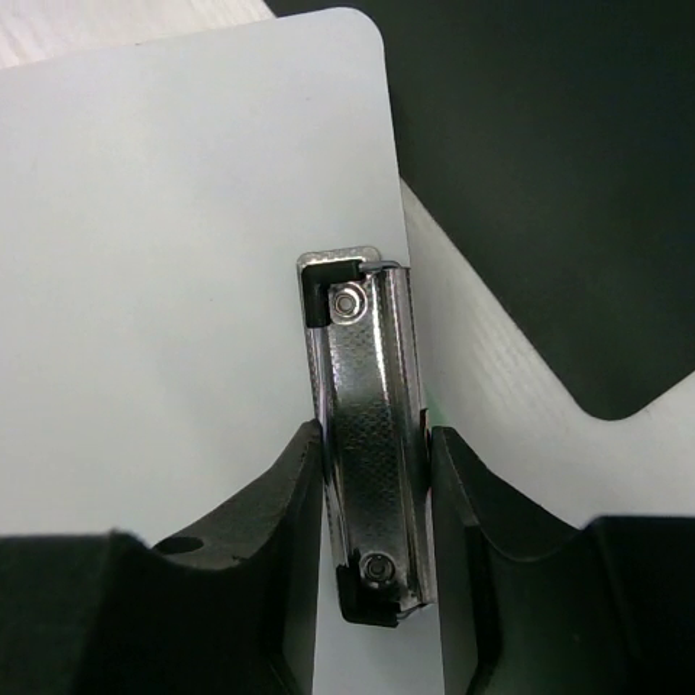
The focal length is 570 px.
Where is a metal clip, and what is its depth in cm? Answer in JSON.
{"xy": [355, 293], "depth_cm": 14.0}
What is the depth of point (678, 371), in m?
0.173
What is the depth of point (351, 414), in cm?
14.2
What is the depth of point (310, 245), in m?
0.172
